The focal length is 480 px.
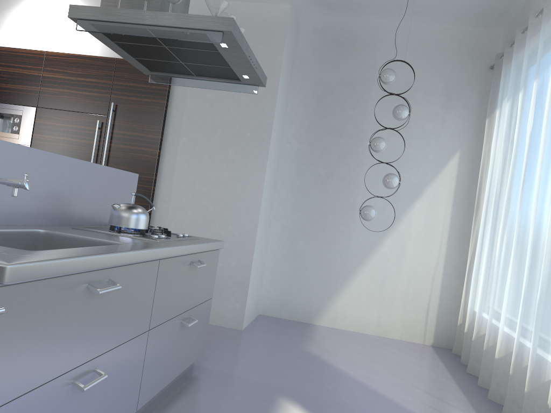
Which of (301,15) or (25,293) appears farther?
(301,15)

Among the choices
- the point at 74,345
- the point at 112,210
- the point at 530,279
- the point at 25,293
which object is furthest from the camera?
the point at 530,279

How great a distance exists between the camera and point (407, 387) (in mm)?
3618

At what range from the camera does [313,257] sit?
5.39 metres

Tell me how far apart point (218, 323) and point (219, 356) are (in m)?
0.95

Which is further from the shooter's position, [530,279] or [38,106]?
[38,106]

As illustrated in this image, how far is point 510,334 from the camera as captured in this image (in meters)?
3.49

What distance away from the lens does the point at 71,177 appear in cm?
274

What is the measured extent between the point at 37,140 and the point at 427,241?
14.0 feet

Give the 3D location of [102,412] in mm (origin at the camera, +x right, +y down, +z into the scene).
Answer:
(-719, 858, 1983)

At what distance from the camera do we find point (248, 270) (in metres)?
4.62

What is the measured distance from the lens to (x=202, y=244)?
2.92 m

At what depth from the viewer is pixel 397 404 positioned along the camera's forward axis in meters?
3.23

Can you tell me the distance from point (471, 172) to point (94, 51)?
4199 millimetres

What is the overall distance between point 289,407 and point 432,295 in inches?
110

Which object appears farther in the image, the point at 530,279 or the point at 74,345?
the point at 530,279

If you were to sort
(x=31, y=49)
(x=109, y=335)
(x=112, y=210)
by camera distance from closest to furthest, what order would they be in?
1. (x=109, y=335)
2. (x=112, y=210)
3. (x=31, y=49)

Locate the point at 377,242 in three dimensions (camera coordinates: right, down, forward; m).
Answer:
(1.13, 0.40, 5.29)

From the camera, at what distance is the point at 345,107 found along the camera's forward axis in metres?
5.41

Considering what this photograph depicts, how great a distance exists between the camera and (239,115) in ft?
15.4

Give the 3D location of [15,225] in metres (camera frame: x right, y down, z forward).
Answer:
(-1.27, 0.09, 2.34)

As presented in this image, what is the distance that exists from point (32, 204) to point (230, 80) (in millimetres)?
1560

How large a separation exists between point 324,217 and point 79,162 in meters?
3.13
